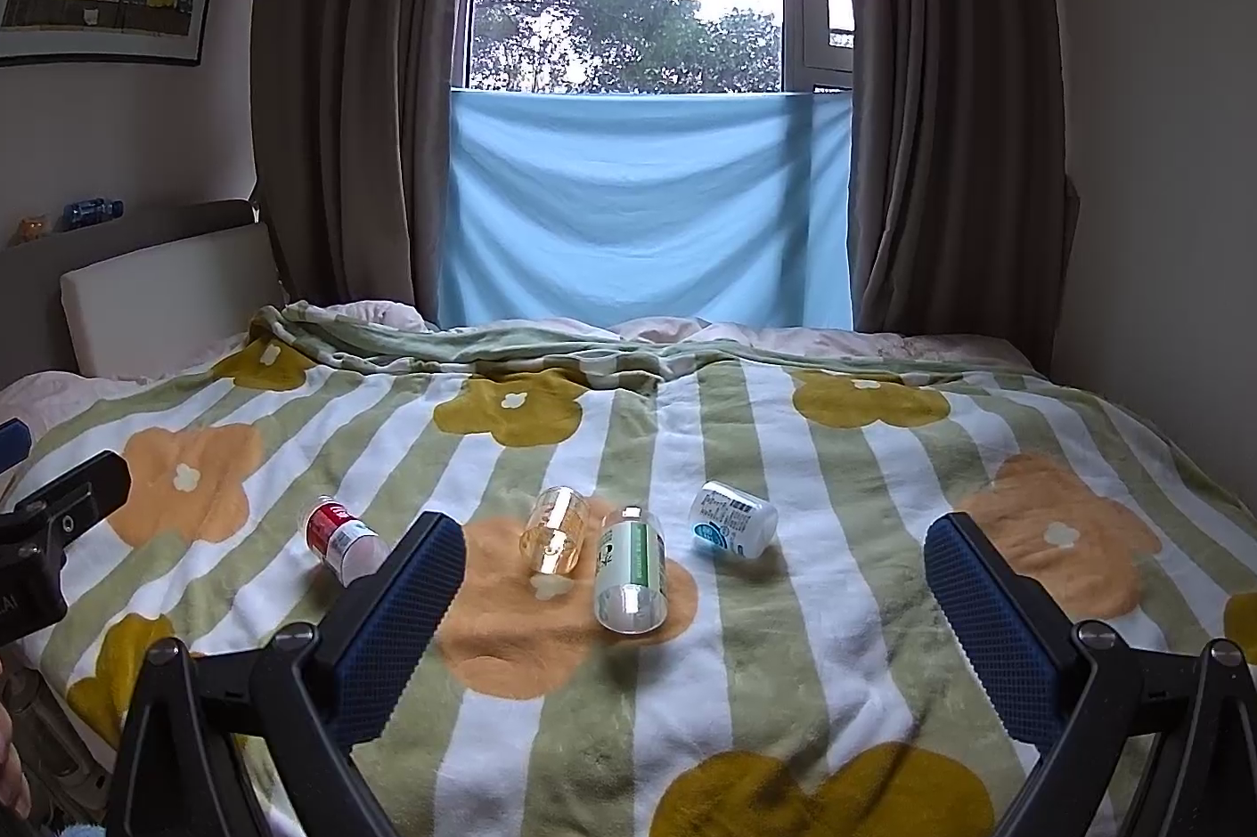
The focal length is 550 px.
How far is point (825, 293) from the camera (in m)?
1.42
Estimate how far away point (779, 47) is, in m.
1.27
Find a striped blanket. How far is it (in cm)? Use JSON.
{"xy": [779, 690], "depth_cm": 36.3}
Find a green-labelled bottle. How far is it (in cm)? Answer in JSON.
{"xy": [630, 569], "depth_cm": 42.7}
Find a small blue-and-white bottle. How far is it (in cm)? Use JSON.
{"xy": [730, 520], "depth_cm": 52.2}
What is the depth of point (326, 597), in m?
0.42
